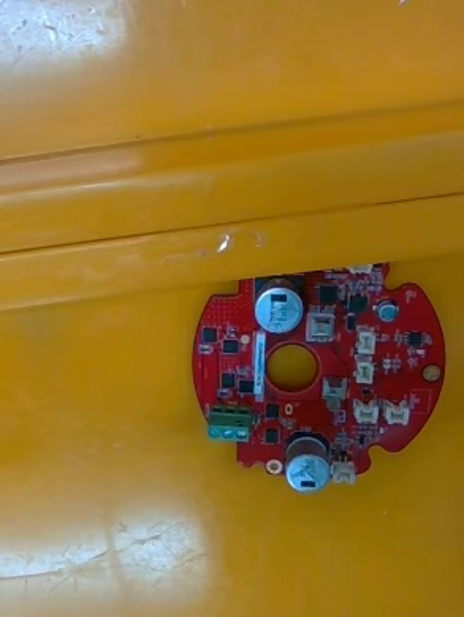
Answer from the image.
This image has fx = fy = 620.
farther from camera: the surface at column 197, row 578 than the surface at column 138, row 0?
Answer: Yes
How far away does the surface at column 263, row 513 sit from the point where this was shot?
Answer: Approx. 26.2 cm
depth from camera for the surface at column 235, row 407
Answer: Approx. 23.9 cm
depth of the surface at column 65, row 399
Answer: Approx. 23.9 cm
